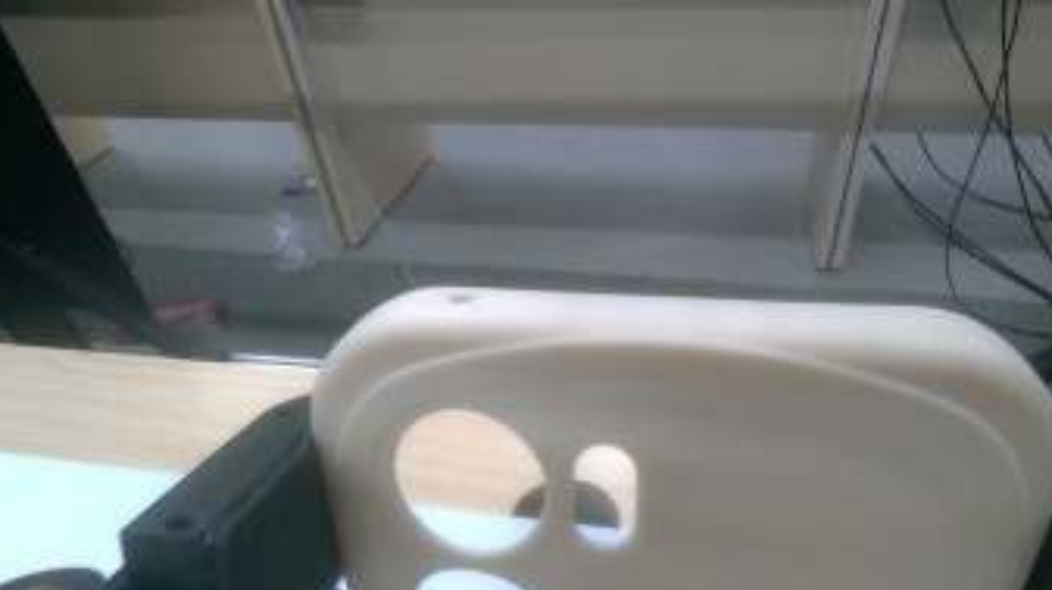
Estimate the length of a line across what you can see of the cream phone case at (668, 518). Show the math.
Actual span ~ 8.2 cm
Endpoints: (338, 518), (1050, 518)
Span in pixels = 1050 - 338 = 712 px
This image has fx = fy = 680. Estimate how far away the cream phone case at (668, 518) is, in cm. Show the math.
Distance from the camera = focal length * actual span / span in pixels = 680 * 8.2 / 712 = 7.8 cm
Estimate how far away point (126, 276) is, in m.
1.291
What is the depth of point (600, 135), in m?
2.236
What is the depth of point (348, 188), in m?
1.683
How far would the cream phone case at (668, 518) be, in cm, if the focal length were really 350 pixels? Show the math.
Distance from the camera = focal length * actual span / span in pixels = 350 * 8.2 / 712 = 4.0 cm
